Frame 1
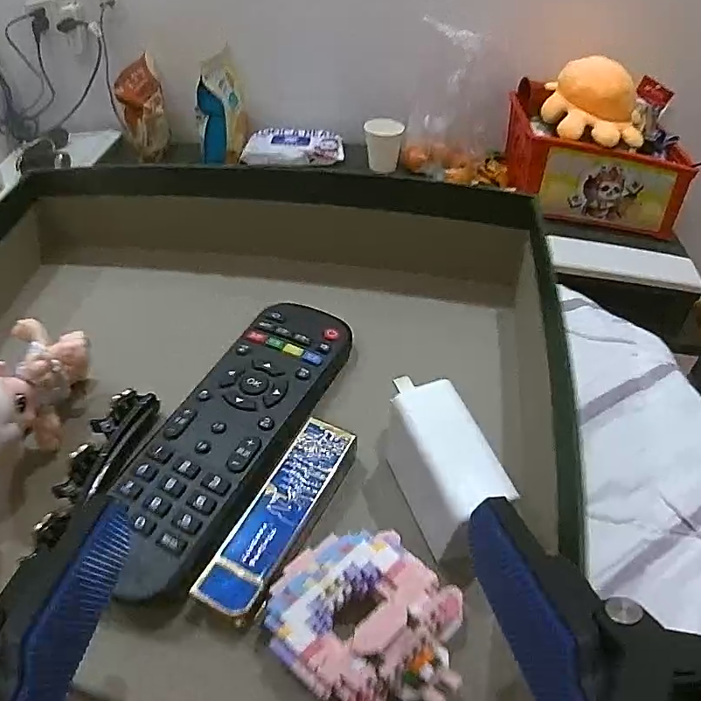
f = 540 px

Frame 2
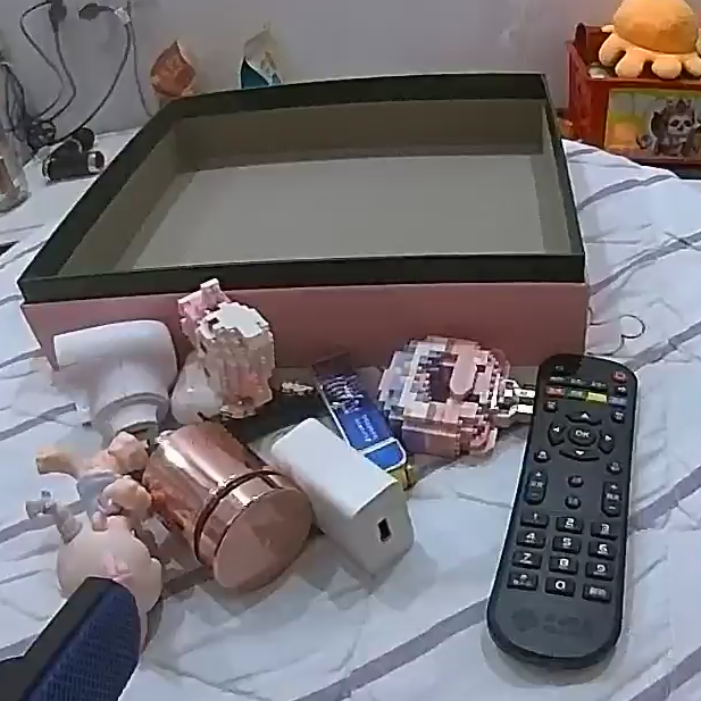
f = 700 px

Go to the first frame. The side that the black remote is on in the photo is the left.
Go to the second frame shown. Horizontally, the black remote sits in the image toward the right.
